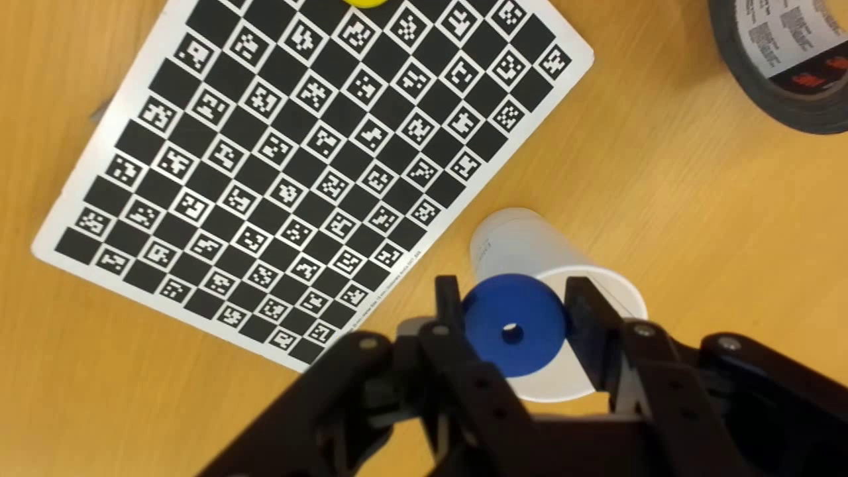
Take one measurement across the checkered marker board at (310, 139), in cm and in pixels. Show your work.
Actual size ≈ 19.9 cm
Edges: (143, 45), (452, 219)
Size in the image = √((452 − 143)² + (219 − 45)²) = 355 px
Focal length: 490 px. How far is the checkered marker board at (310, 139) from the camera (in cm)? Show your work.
Distance from the camera = focal length × actual size ÷ size in the image = 490 × 19.9 ÷ 355 = 27.5 cm
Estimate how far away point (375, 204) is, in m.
0.312
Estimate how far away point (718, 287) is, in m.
0.391
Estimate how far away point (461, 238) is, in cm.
34.3
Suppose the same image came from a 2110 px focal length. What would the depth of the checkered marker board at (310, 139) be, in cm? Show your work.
Distance from the camera = focal length × actual size ÷ size in the image = 2110 × 19.9 ÷ 355 = 118.3 cm
